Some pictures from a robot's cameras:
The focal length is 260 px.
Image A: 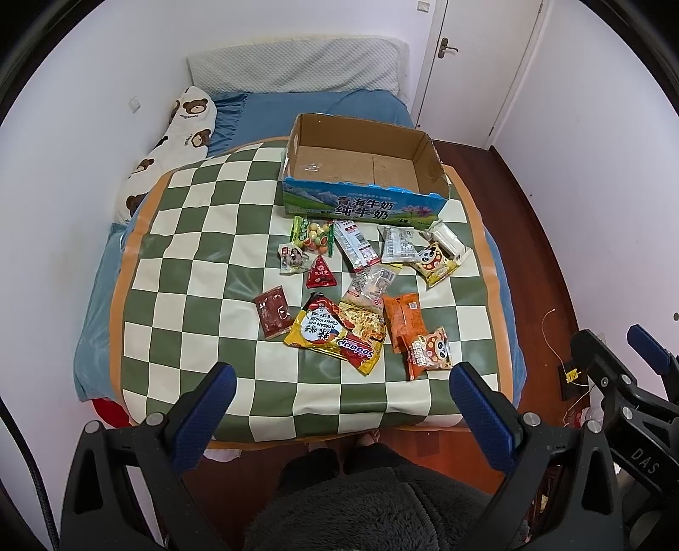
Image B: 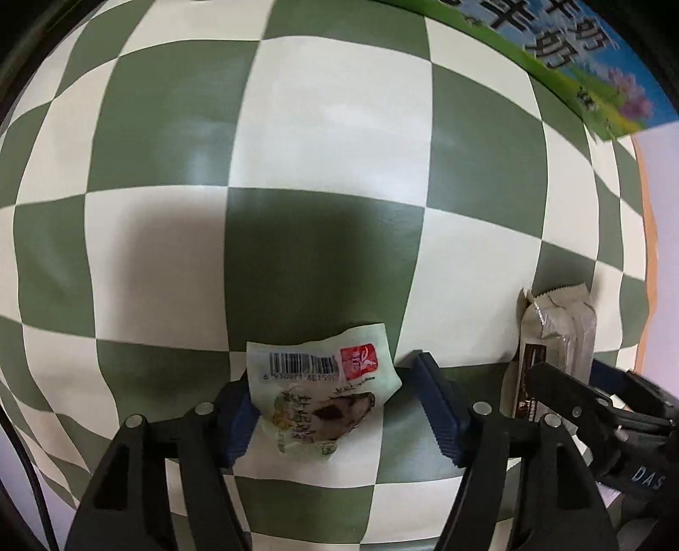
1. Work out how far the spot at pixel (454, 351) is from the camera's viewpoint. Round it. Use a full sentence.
The camera sees the spot at pixel (454, 351) at a depth of 0.1 metres.
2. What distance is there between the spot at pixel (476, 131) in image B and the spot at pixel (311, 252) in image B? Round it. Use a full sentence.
The spot at pixel (476, 131) in image B and the spot at pixel (311, 252) in image B sit about 0.1 metres from each other.
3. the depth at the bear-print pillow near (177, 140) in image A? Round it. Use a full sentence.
The bear-print pillow near (177, 140) in image A is at a depth of 1.1 metres.
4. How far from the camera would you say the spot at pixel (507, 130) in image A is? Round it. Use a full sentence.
The distance from the camera to the spot at pixel (507, 130) in image A is 1.9 metres.
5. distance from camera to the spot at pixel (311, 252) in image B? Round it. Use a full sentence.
Seen from the camera, the spot at pixel (311, 252) in image B lies at a depth of 0.1 metres.
